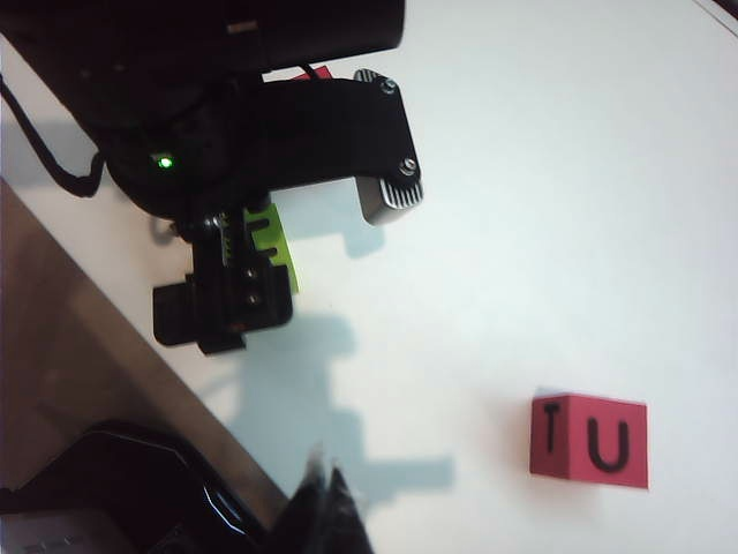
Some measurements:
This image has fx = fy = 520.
The arm must reach the lime green block near (270, 237), starting from the pinkish-red block near (585, 438); which direction across the image is that, right or left?
left

Turn the picture a quarter turn counterclockwise: would the pinkish-red block near (585, 438) be above or below the lime green block near (270, 237)?
above

Sliding a ruler held flat across the picture from its top edge downward, which of the pinkish-red block near (585, 438) or the lime green block near (270, 237) does the ruler reach first?
the lime green block

